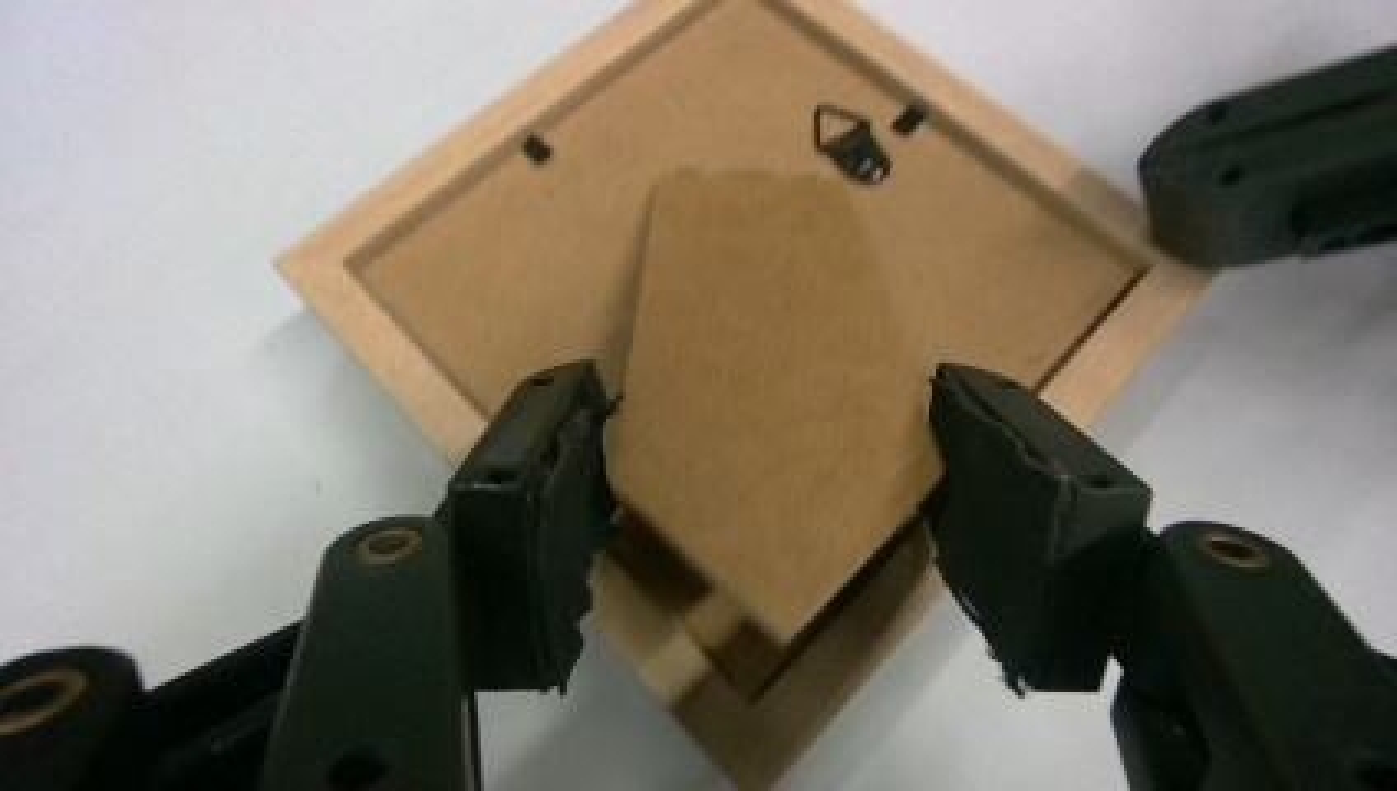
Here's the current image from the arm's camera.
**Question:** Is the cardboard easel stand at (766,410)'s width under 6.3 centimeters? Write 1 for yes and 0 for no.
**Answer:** 1

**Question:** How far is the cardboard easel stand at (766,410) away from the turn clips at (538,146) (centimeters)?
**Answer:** around 7.9 centimeters

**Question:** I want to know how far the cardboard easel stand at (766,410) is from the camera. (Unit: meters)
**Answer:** around 0.092 meters

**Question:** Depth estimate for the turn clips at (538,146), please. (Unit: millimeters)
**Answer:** around 139 millimeters

